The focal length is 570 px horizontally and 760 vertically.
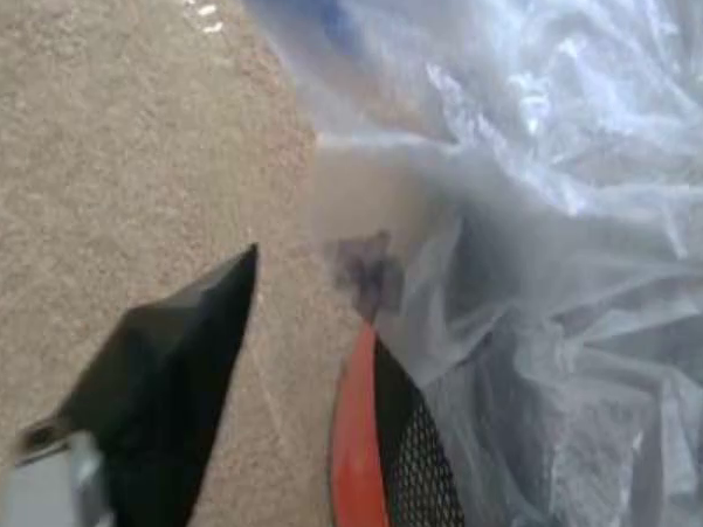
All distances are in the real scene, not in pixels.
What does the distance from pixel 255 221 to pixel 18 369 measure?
0.129 m

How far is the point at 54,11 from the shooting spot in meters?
0.345

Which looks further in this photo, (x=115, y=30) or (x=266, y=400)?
(x=115, y=30)

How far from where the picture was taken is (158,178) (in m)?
0.332

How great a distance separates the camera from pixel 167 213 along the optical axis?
0.328 metres

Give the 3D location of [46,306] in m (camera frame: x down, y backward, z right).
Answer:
(0.017, -0.305, -0.153)

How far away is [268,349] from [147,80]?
0.137m

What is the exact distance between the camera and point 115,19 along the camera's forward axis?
0.350 m

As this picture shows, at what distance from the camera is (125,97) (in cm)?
34.0

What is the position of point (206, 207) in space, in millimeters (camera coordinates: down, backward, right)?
(-23, -333, -80)

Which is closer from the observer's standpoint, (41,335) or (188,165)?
(41,335)

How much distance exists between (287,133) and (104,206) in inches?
4.11

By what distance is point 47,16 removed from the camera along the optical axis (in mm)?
343

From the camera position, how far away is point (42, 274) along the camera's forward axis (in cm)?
30.9

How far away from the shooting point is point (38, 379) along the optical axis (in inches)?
11.68

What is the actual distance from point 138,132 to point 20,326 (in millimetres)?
97

